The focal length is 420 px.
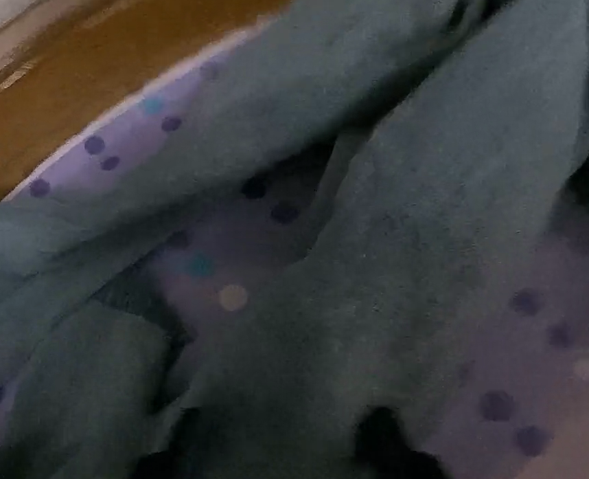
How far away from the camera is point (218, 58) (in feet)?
0.871

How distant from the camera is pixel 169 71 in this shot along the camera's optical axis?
26.4cm

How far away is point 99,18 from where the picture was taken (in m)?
0.212

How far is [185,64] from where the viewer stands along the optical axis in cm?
26.6

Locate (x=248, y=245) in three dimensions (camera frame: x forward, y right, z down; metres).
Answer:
(0.187, -0.020, 0.003)

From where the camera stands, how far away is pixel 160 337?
0.169m

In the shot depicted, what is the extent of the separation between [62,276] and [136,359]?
6.1 cm

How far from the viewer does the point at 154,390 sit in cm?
15.8

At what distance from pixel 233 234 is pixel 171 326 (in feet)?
0.161

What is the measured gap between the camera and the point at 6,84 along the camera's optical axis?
19.7 cm

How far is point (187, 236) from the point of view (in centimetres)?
19.5

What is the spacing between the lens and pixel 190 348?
168 mm

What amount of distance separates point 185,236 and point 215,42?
0.156 meters

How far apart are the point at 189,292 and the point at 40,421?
0.093 meters

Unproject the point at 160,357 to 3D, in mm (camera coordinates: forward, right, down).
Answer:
(164, -56, 48)

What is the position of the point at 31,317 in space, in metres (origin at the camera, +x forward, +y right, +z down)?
(0.179, -0.130, 0.034)
